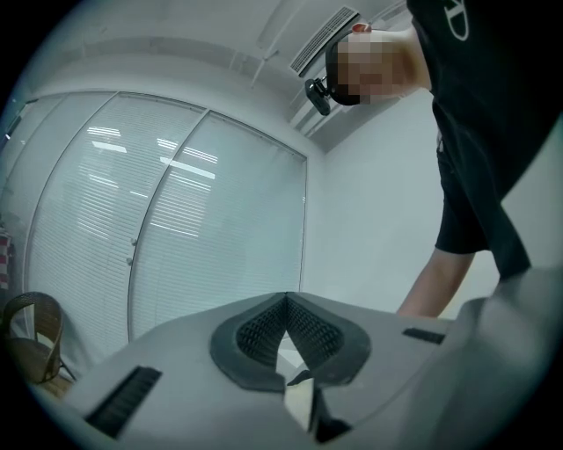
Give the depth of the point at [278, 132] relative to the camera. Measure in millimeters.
1224
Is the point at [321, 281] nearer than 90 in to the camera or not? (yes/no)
Yes
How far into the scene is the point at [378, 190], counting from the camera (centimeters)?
87.7
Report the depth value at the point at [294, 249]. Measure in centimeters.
100.8
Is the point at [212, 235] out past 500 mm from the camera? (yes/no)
Yes
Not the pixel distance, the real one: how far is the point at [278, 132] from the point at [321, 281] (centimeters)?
152.2
